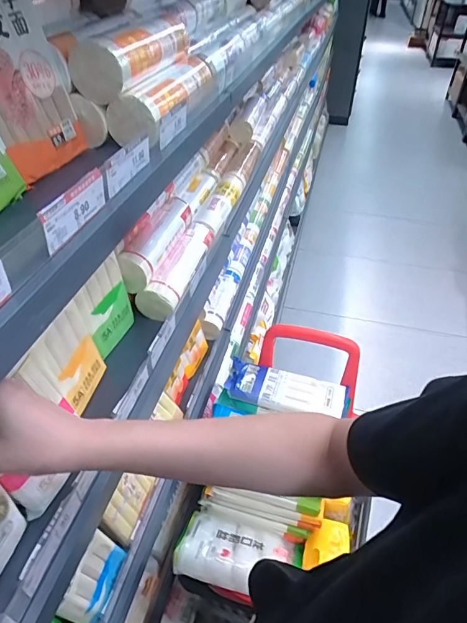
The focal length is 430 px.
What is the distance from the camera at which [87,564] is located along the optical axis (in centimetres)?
62.9

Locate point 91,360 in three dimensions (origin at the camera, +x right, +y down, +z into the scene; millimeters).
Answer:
(-211, 73, 632)

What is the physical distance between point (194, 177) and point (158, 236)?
1.072 feet

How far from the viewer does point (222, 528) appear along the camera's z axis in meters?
0.906

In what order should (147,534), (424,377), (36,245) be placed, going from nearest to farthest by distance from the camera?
(36,245), (147,534), (424,377)

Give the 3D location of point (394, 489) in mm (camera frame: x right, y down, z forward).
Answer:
(128, 141, 338)

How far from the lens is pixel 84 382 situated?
0.612m

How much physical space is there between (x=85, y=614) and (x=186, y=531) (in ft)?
0.999

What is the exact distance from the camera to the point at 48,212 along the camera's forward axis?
354 millimetres

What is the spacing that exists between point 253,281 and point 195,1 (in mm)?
1075

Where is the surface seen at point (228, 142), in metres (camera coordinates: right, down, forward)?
(-0.016, -0.514, 1.299)

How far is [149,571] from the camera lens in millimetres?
942

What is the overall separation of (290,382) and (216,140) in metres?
0.698

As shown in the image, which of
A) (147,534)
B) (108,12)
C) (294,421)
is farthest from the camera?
(147,534)

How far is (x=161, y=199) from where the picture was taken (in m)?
0.836

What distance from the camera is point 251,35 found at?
3.202ft

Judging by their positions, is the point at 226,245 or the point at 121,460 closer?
the point at 121,460

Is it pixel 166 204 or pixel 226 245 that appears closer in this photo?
pixel 166 204

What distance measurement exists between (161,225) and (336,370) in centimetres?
127.1

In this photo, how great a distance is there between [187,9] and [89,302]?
0.625m

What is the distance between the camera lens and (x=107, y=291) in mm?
678

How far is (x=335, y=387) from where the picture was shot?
1010mm
